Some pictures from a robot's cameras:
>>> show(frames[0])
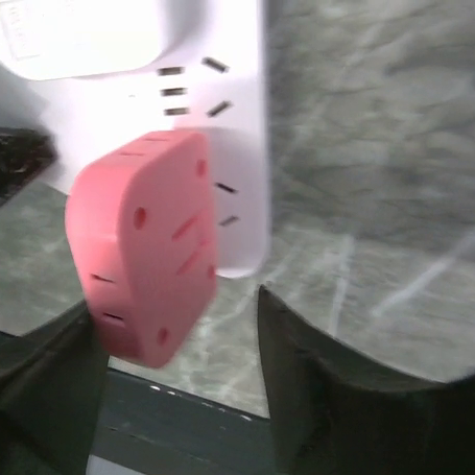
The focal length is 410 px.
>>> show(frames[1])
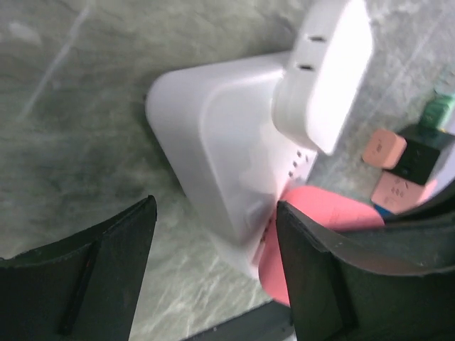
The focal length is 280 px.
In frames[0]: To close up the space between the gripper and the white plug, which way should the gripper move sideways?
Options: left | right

left

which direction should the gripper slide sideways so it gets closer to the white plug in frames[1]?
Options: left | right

right

